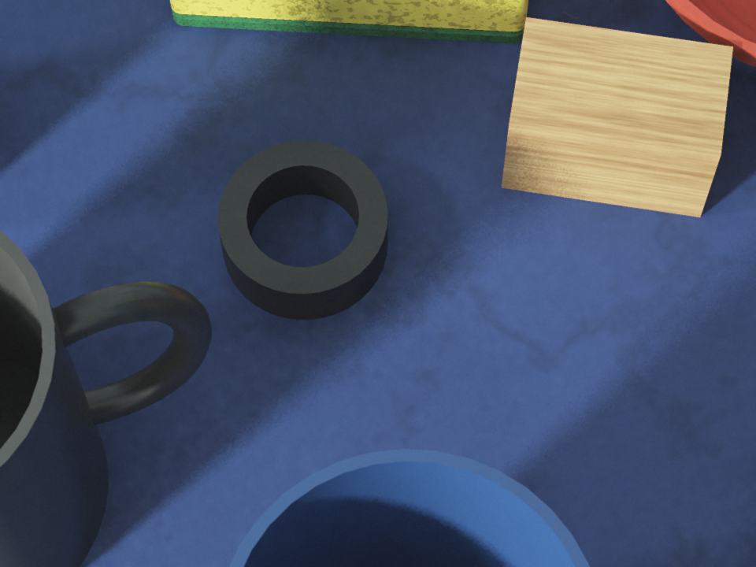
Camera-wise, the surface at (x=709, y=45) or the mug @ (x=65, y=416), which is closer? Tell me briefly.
Should be the mug @ (x=65, y=416).
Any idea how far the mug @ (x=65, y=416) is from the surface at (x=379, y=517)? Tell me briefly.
0.080 m or so.
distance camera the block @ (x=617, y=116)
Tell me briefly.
Approximately 0.571 m.
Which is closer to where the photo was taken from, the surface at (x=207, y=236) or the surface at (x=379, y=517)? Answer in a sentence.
The surface at (x=379, y=517) is closer.
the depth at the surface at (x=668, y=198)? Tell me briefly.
Around 0.595 m.
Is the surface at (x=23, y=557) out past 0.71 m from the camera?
Nope.
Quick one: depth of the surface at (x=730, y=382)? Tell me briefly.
0.582 m or so.
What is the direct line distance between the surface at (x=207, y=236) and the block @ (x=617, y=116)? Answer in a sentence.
It's about 0.125 m.
